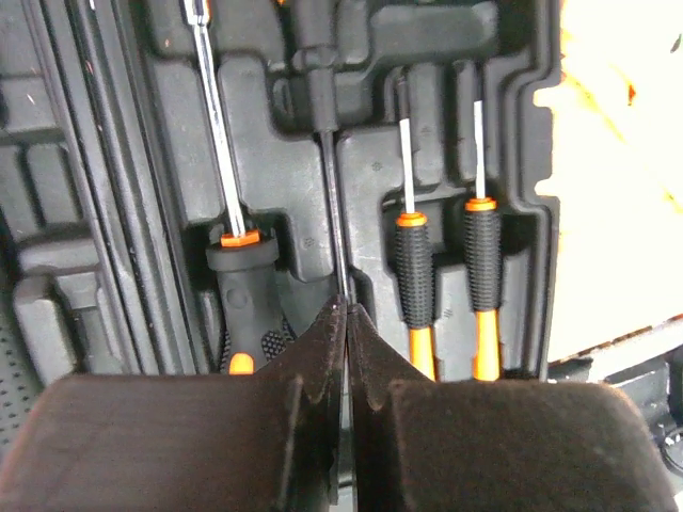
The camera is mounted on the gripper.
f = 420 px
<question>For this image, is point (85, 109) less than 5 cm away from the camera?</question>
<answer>no</answer>
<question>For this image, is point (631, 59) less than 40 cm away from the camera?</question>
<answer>yes</answer>
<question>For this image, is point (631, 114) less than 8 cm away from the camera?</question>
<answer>no</answer>
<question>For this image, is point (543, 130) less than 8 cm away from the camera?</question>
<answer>no</answer>
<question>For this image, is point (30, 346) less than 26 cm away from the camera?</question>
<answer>yes</answer>
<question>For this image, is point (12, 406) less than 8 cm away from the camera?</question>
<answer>no</answer>
